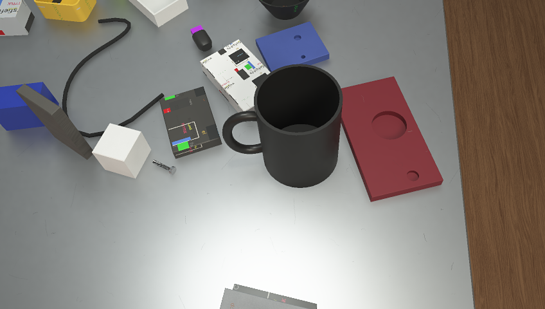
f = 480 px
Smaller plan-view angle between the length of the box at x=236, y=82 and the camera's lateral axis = 54°
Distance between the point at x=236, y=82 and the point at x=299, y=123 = 9 centimetres
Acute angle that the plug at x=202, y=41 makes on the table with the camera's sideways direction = 62°
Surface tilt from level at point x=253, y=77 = 0°
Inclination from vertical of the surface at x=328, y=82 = 0°
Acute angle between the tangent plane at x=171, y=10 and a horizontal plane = 90°
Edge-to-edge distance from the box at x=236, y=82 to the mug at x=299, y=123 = 3 centimetres
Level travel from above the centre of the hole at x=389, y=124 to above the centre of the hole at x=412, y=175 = 7 centimetres
